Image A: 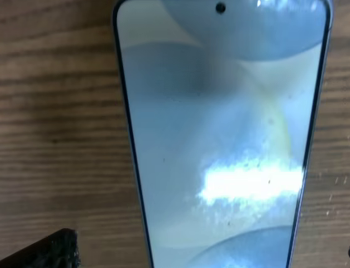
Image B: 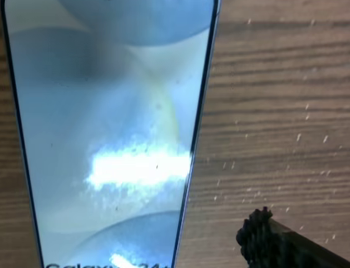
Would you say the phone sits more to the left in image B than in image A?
yes
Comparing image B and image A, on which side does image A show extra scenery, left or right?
left
